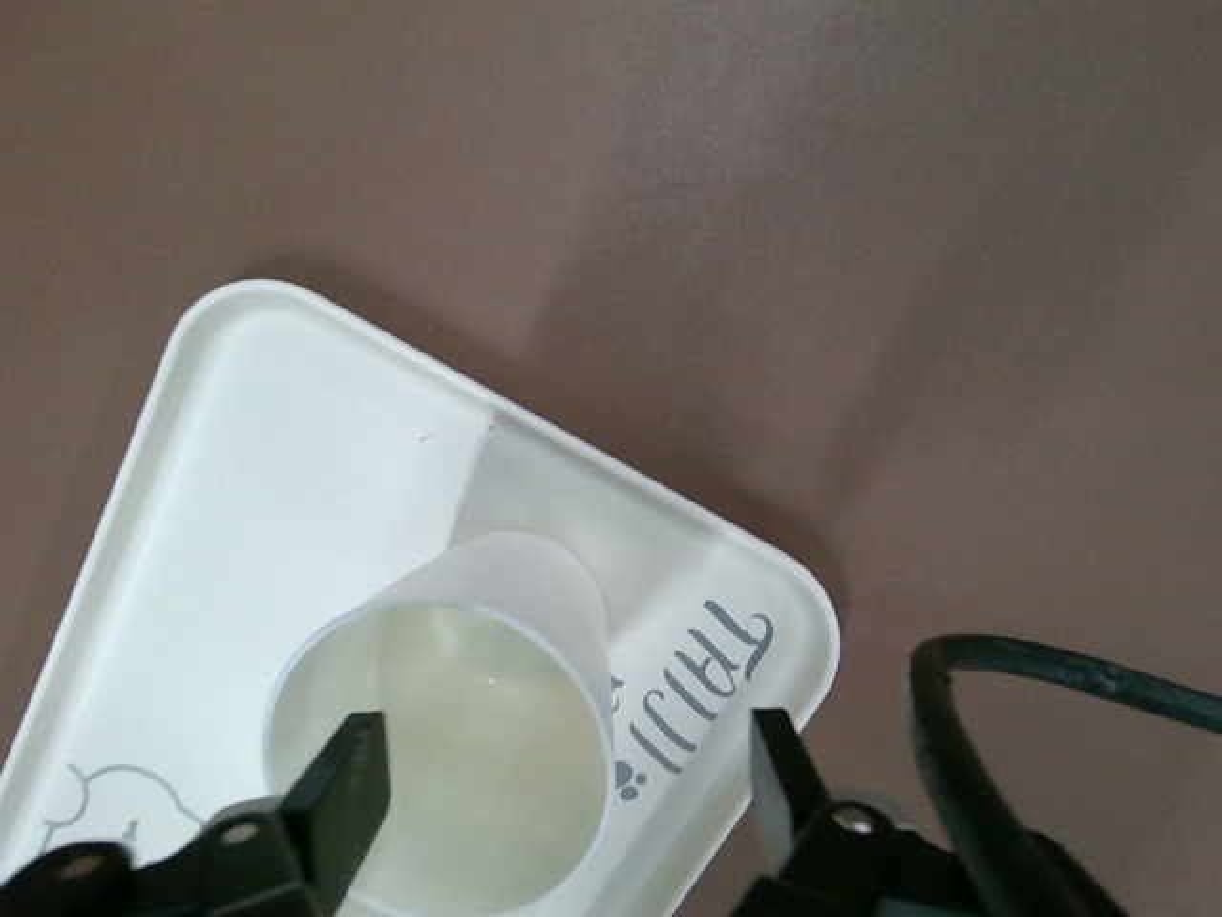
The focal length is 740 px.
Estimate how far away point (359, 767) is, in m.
0.137
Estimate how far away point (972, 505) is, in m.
0.219
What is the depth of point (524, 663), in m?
0.233
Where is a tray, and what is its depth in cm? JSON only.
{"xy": [308, 459], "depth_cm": 22.9}
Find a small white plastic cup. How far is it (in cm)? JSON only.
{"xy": [482, 660], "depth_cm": 23.3}
